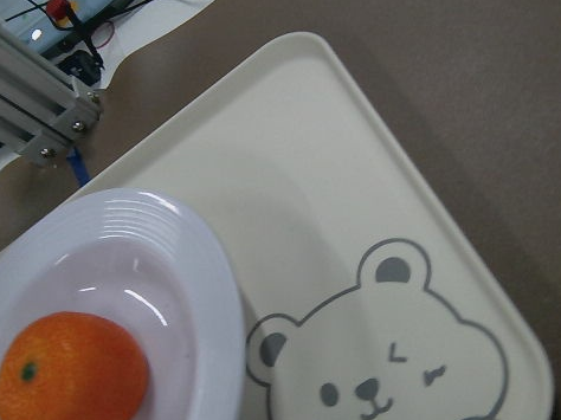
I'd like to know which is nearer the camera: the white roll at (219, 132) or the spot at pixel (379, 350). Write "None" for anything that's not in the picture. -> None
